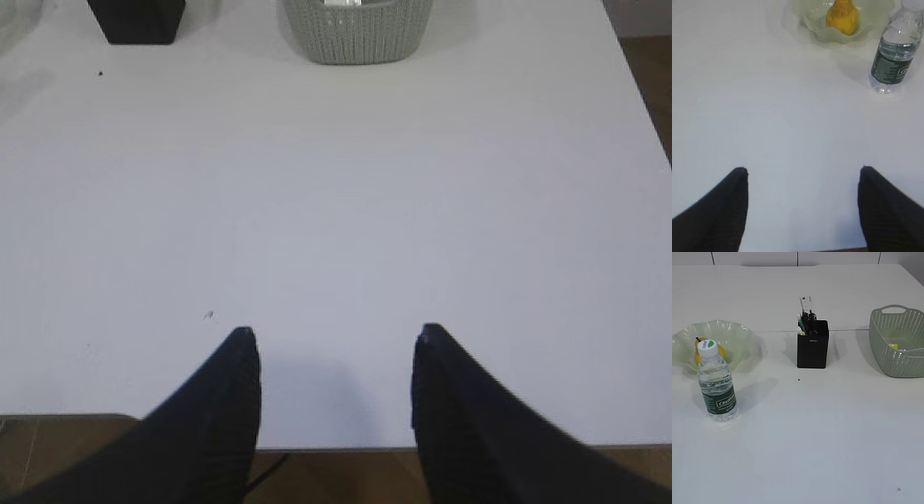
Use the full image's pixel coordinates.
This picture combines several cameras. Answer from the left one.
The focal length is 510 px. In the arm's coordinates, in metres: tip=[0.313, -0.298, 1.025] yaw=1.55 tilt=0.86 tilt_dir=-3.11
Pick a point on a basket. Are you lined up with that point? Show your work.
Basket: at (356, 26)
Where the gripper would land if lowered vertically: (350, 427)
Gap right in the picture ≈ 0.016 m
Gap up in the picture ≈ 0.346 m
Picture right, in the arm's axes = (cos(yaw), sin(yaw)) = (cos(1.55), sin(1.55)) = (0.021, 1.000)
Picture up, in the arm's axes = (-sin(yaw), cos(yaw)) = (-1.000, 0.021)
Move = gap right · picture right + gap up · picture up = 0.016 · (0.021, 1.000) + 0.346 · (-1.000, 0.021) = (-0.346, 0.023) m
New position = tip + move = (0.313, -0.298) + (-0.346, 0.023) = (-0.033, -0.275) m
Distance to move = √((-0.346)² + 0.023²) = 0.347 m
Lined up (within 0.02 m)? 0.347 ≥ 0.02, so no
